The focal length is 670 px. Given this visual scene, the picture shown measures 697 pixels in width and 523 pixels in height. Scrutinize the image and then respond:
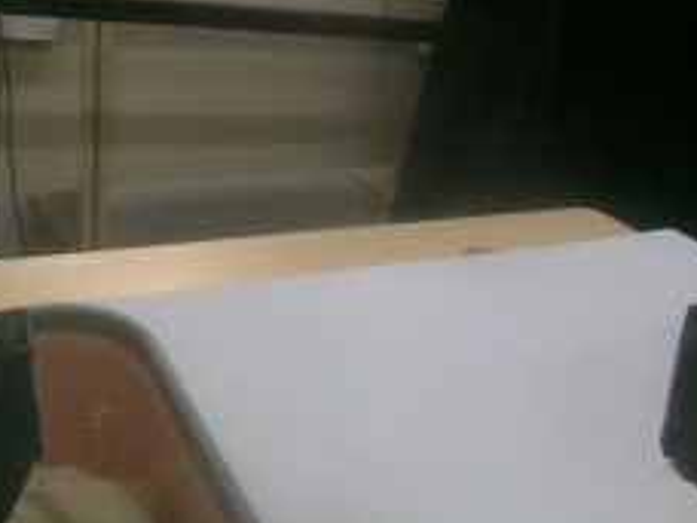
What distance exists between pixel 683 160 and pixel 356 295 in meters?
0.918

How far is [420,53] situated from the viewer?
1.928 meters

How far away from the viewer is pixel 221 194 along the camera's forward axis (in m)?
2.144

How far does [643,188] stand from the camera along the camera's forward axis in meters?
1.280

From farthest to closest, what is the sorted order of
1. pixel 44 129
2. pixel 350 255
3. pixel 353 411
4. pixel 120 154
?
pixel 120 154 > pixel 44 129 > pixel 350 255 > pixel 353 411

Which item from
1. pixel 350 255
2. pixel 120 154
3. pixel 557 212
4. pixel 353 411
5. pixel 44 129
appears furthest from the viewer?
pixel 120 154

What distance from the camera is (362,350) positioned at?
43.4 cm

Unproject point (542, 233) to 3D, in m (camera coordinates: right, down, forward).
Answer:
(0.203, -0.028, 0.726)

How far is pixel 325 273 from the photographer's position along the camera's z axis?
20.17 inches

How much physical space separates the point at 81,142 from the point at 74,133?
26 mm

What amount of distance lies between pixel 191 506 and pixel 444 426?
0.197m

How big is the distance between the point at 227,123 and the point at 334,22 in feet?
1.522

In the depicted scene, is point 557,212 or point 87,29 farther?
point 87,29

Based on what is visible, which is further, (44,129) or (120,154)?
(120,154)

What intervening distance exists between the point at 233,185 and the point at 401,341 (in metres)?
1.846

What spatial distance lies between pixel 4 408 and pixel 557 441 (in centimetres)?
36.9

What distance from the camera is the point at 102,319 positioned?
262 mm

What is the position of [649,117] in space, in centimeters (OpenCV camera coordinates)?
(54.0, -25.8, 126.6)

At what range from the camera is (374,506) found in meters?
0.321

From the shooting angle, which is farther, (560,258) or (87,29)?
(87,29)

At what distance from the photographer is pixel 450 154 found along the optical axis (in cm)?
166.0

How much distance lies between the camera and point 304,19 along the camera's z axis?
1273 mm

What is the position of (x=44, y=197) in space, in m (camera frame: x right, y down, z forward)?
(-0.789, -0.167, 1.659)
